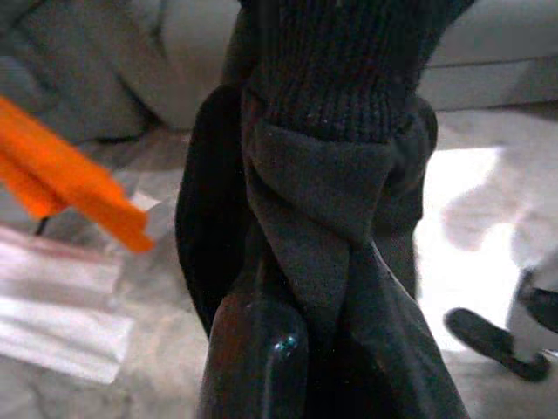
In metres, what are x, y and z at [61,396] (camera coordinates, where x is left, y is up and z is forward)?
(0.502, -0.426, 0.800)

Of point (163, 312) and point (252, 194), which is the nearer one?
point (252, 194)

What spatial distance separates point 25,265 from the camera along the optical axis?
555 mm

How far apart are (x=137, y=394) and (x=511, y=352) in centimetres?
76.8

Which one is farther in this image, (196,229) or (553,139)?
(553,139)

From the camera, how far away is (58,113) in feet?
3.08

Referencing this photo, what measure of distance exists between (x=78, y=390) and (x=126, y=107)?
711 millimetres

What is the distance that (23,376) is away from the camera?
84.1 cm

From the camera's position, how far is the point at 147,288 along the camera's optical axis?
867mm

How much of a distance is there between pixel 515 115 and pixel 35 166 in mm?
1116

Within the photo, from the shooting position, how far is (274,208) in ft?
0.20

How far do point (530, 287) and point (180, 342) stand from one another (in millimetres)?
679

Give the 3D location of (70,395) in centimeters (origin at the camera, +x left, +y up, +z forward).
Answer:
(47.9, -42.2, 79.6)

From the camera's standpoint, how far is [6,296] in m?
0.48

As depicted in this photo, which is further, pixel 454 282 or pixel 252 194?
pixel 454 282

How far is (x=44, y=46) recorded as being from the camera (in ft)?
2.69

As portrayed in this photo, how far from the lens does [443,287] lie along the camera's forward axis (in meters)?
0.76

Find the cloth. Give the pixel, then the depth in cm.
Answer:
[331,219], 5.8 cm
